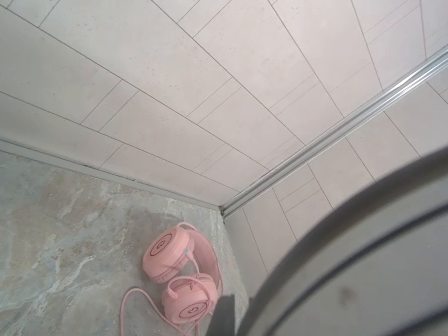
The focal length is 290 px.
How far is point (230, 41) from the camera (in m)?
0.526
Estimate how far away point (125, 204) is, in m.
0.624
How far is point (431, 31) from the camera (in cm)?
68.1
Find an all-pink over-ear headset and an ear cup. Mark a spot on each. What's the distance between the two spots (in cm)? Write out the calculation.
All-pink over-ear headset: pixel (180, 246), depth ≈ 54.1 cm
Ear cup: pixel (186, 308), depth ≈ 52.0 cm
Difference in the image plane ≈ 9.6 cm
Depth difference = 54.1 - 52.0 = 2.1 cm
Distance = √(difference in the image plane² + depth difference²) = √(9.6² + 2.1²) = 9.8 cm
